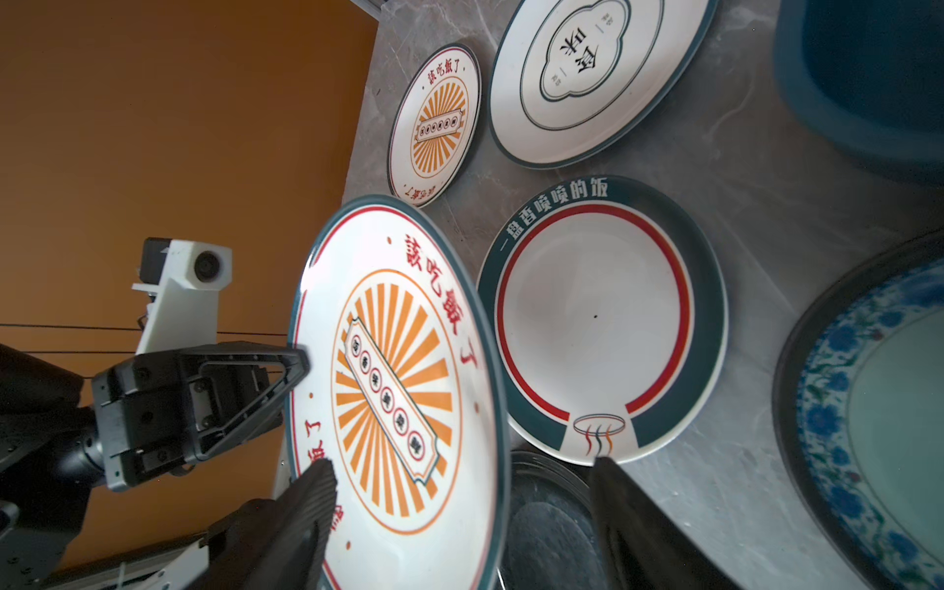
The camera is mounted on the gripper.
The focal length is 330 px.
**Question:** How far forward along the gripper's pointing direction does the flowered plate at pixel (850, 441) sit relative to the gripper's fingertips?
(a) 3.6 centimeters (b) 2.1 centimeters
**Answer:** a

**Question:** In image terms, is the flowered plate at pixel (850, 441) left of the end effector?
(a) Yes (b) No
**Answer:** b

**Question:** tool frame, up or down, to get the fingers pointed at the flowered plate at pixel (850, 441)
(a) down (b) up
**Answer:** a

